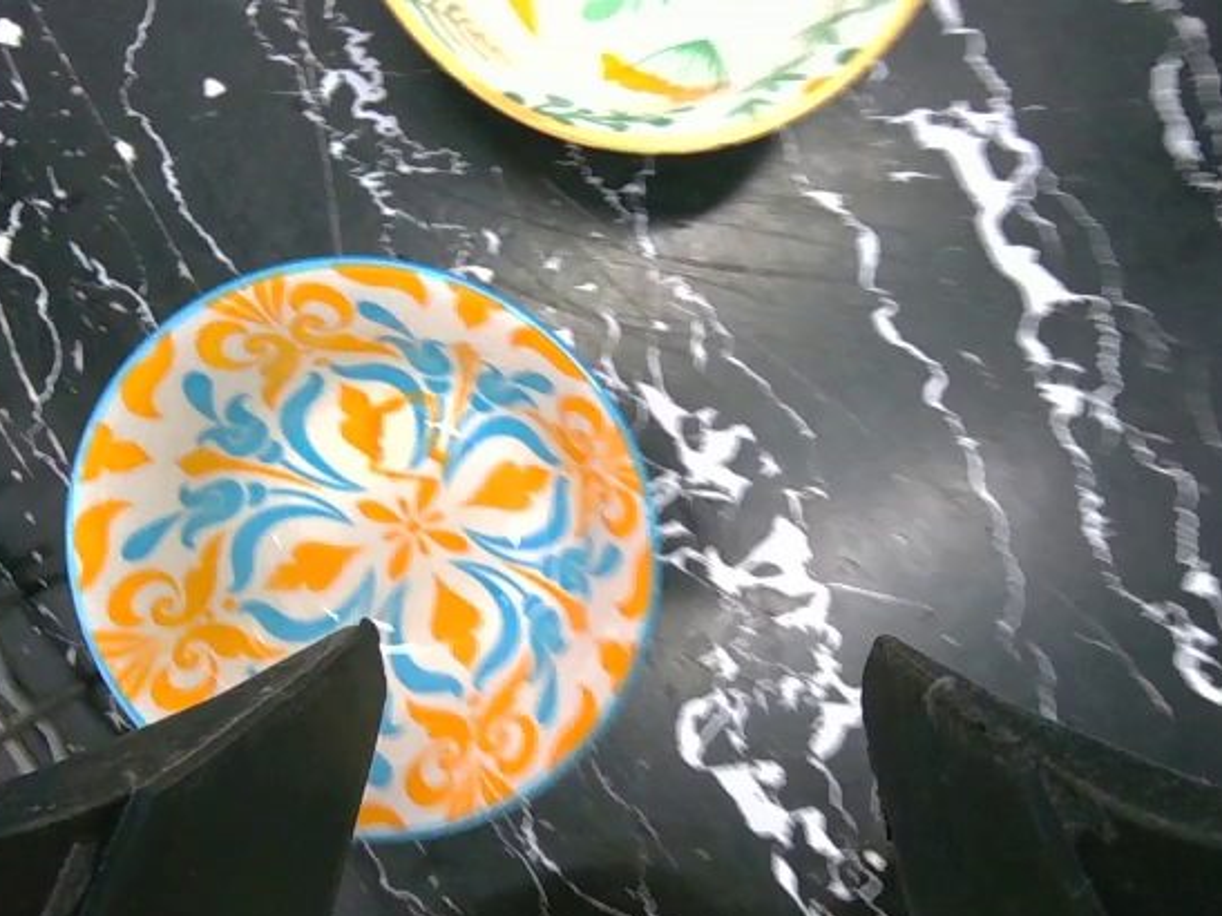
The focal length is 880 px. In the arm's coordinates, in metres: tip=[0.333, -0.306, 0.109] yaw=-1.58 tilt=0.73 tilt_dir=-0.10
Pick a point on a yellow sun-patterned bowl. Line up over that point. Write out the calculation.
Yellow sun-patterned bowl: pixel (628, 77)
Where the gripper would land: (607, 603)
Offset right in the image: about 0.006 m
Offset up in the image: about 0.118 m
Image right, in the arm's axes = (cos(yaw), sin(yaw)) = (cos(-1.58), sin(-1.58)) = (-0.009, -1.000)
Image up, in the arm's axes = (-sin(yaw), cos(yaw)) = (1.000, -0.009)
Move = offset right * image right + offset up * image up = 0.006 * (-0.009, -1.000) + 0.118 * (1.000, -0.009) = (0.118, -0.007) m
Target = tip + move = (0.333, -0.306) + (0.118, -0.007) = (0.451, -0.313) m
Length of the move = sqrt(0.118^2 + (-0.007)^2) = 0.118 m
Lined up before moving (within 0.02 m)? 0.118 >= 0.02, so no
